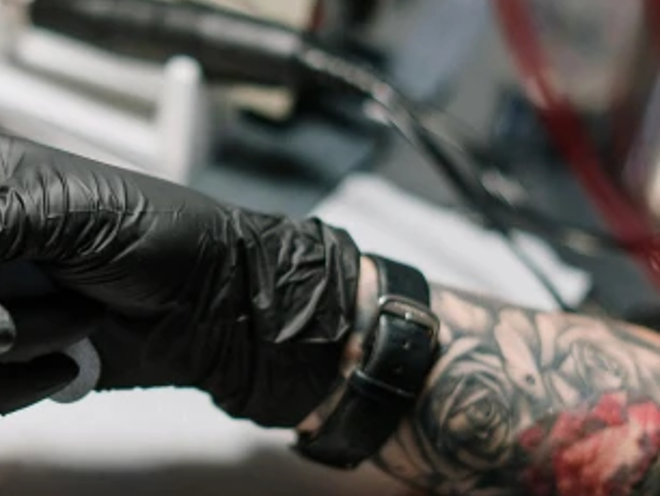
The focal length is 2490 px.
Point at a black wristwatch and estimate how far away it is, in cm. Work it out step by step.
Pixel: (380, 372)
Edges: (339, 466), (423, 277)
Size in the image = √((423 − 339)² + (466 − 277)²) = 207 px
Physical size ≈ 6.4 cm
Distance from the camera = focal length × physical size ÷ size in the image = 2490 × 6.4 ÷ 207 = 77.0 cm
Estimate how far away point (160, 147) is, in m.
0.921
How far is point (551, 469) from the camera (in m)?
0.774
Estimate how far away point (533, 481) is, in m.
0.773
